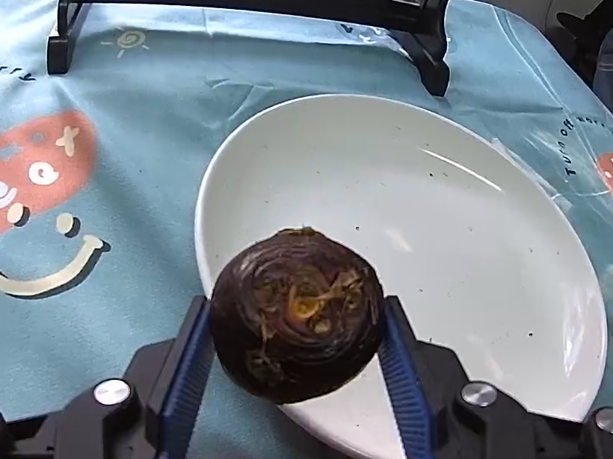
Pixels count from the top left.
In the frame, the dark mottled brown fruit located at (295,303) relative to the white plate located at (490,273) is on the left.
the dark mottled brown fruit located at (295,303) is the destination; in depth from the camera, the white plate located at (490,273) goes closer
